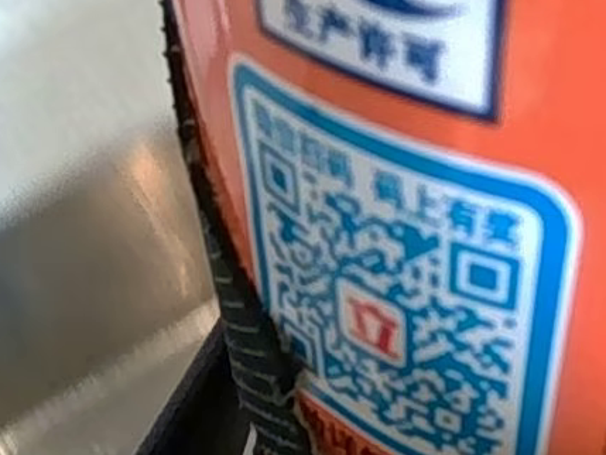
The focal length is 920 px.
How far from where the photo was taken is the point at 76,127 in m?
0.52

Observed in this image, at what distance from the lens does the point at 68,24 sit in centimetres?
55.1

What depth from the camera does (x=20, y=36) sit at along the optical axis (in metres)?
0.54

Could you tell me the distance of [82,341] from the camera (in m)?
0.61

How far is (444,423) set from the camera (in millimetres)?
54

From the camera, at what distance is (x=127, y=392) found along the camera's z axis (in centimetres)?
66.4

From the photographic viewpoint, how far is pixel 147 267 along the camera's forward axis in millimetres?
599

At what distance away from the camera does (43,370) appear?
61.0 centimetres

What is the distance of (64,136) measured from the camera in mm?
514

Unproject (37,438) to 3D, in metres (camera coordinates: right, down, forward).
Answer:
(-0.179, 0.145, 0.647)

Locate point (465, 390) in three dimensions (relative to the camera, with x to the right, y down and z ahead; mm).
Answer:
(9, 9, 52)

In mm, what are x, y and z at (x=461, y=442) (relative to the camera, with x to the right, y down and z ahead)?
(10, 13, 54)
